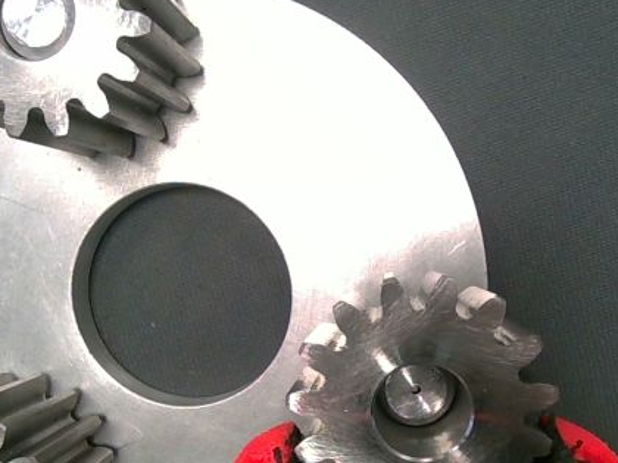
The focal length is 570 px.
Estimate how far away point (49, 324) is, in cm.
12.9
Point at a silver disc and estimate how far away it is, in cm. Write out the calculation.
Position in the image: (303, 128)
Endpoints: (11, 371), (371, 50)
Size in the image = √((371 - 11)² + (371 - 50)²) = 482 px
Actual size ≈ 10.8 cm
Depth = focal length × actual size / size in the image = 570 × 10.8 / 482 = 12.8 cm
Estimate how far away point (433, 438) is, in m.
0.087
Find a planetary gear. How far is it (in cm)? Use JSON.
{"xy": [65, 55], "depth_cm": 9.6}
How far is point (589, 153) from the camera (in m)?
0.125
